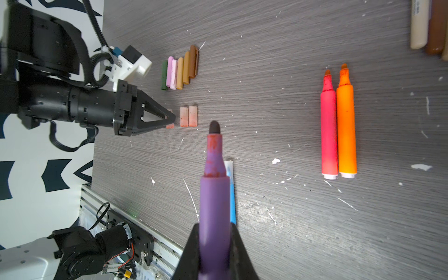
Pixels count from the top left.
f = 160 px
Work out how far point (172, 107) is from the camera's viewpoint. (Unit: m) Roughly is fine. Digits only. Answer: 0.35
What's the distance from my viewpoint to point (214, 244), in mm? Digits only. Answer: 69
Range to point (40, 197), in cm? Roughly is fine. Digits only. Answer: 51
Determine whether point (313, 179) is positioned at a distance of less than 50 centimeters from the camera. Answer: Yes.
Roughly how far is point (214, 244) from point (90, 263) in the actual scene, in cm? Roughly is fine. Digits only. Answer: 38
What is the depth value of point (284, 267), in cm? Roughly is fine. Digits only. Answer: 22
